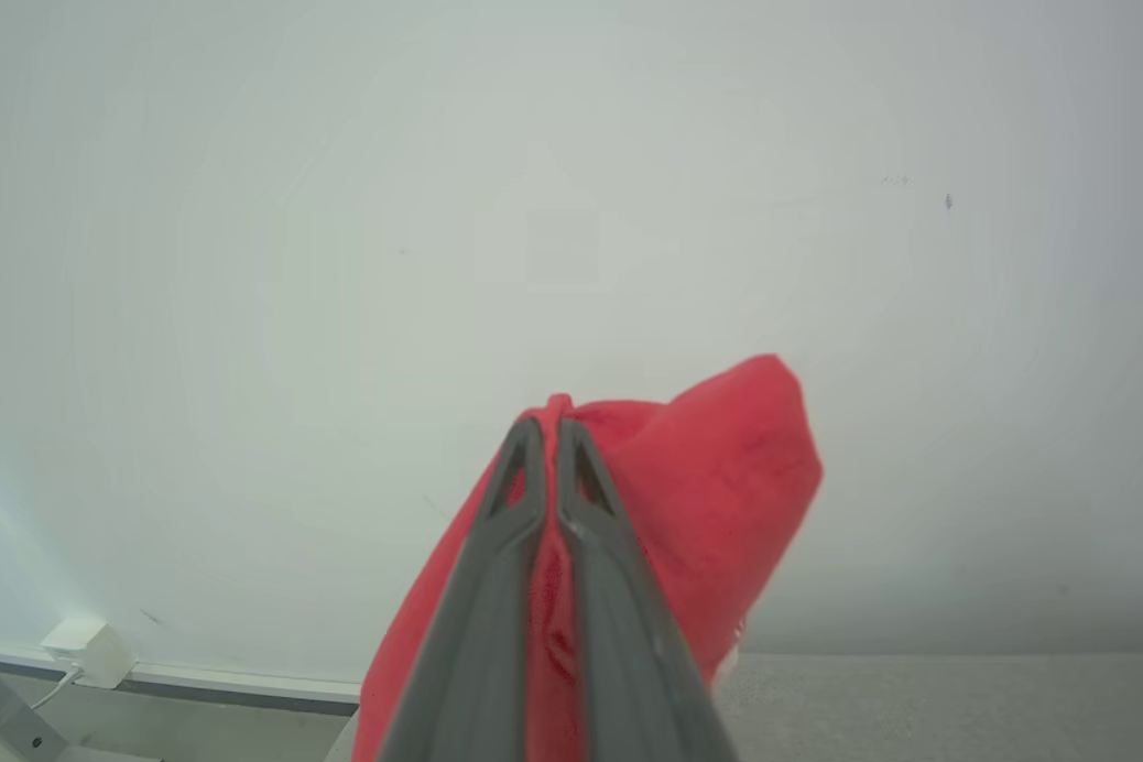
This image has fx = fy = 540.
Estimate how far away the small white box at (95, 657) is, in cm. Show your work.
Physical size ≈ 11.0 cm
Opposite edges: (63, 622), (118, 683)
Size in the image = sqrt((118 - 63)^2 + (683 - 622)^2) = 82 px
Distance from the camera = focal length * physical size / size in the image = 540 * 11.0 / 82 = 72.4 cm
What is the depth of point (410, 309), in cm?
40.9
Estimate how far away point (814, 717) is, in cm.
33.2
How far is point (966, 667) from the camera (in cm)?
36.4
